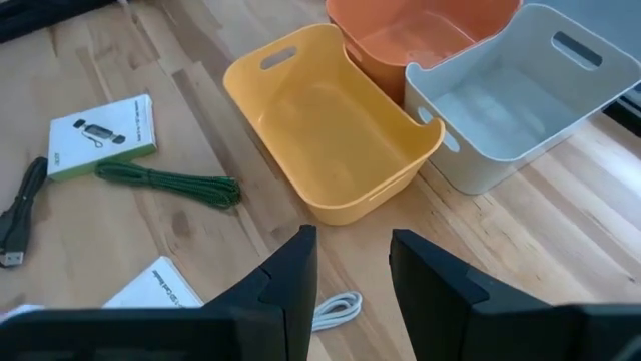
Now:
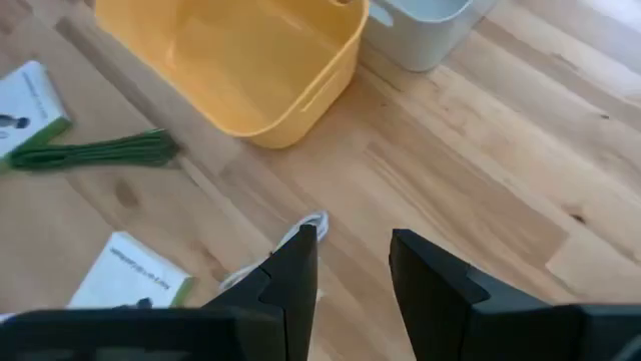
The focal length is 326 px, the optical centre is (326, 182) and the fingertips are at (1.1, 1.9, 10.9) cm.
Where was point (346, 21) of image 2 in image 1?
[418, 139]
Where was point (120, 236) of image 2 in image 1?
[165, 261]
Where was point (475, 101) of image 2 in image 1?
[513, 233]
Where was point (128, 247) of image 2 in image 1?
[170, 273]
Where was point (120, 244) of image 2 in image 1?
[163, 268]
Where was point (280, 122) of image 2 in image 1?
[352, 204]
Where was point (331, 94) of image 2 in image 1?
[391, 192]
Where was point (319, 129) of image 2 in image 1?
[370, 218]
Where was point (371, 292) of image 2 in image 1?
out of view
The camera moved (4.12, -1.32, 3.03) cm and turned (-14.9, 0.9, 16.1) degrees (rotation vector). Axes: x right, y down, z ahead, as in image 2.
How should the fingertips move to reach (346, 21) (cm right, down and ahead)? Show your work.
Same point in image 1: (418, 139)
Lens distortion: small
Without the rotation = (418, 139) rotated by (14.9, -0.9, -16.1) degrees = (391, 23)
Shift in x = 391 − 346 = 45 px
Pixels from centre = 391 − 326 = 65 px
Depth = (focal length × move right − pixels from centre × move ahead) ÷ shift = (326 × 4.12 − 65 × 3.03) ÷ 45 = (1343.12 − 196.95) ÷ 45 = 1146.17 ÷ 45 = 25.5 cm
Right of the camera = (x − centre x) × depth ÷ focal length = (346 − 326) × 25.5 ÷ 326 = 1.6 cm
Down from the camera = (y − centre y) × depth ÷ focal length = (21 − 182) × 25.5 ÷ 326 = -12.6 cm
From the fingertips = (right, down, depth) − fingertips = (1.6, -12.6, 25.5) − (1.1, 1.9, 10.9) = (0.5, -14.5, 14.6) cm
Between the fingers? no
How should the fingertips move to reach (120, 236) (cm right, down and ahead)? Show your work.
Same point in image 1: (165, 261)
Lens distortion: small
Without the rotation = (165, 261) rotated by (14.9, -0.9, -16.1) degrees = (182, 216)
Shift in x = 182 − 120 = 62 px
Pixels from centre = 182 − 326 = -144 px
Depth = (focal length × move right − pixels from centre × move ahead) ÷ shift = (326 × 4.12 − (-144) × 3.03) ÷ 62 = (1343.12 − (-436.32)) ÷ 62 = 1779.44 ÷ 62 = 28.7 cm
Right of the camera ≈ -18.4 cm
Down from the camera ≈ 4.8 cm
From the fingertips = (right, down, depth) − fingertips = (-18.4, 4.8, 28.7) − (1.1, 1.9, 10.9) = (-19.5, 2.9, 17.8) cm
Between the fingers? no
